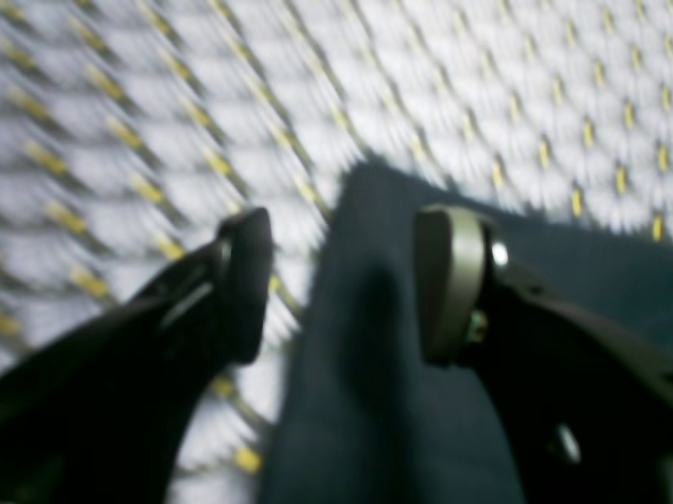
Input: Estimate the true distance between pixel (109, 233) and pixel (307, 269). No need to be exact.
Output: 0.08 meters
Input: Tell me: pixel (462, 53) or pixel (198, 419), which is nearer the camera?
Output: pixel (198, 419)
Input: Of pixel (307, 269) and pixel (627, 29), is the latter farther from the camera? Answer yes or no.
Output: yes
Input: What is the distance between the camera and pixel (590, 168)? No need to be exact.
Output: 0.17 meters
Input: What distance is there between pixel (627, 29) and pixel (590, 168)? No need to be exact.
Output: 0.10 meters
